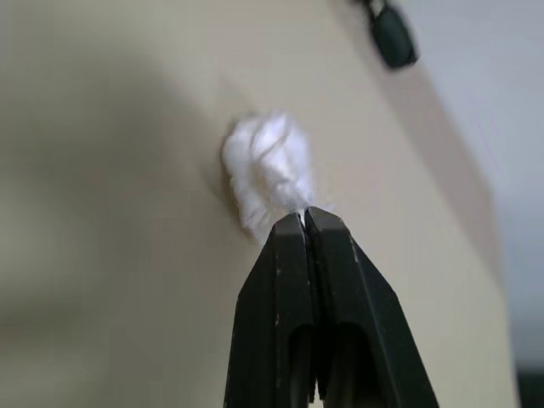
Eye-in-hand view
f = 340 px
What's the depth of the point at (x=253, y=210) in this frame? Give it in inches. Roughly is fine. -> 5 inches, roughly.
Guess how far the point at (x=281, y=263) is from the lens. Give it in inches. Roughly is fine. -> I'd say 3 inches.
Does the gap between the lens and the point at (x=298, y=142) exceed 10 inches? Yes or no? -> No.
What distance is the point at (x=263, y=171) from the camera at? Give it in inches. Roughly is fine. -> 5 inches or so.
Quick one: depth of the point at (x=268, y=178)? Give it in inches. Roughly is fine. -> I'd say 5 inches.
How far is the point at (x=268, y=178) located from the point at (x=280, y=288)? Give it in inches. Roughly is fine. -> Around 3 inches.
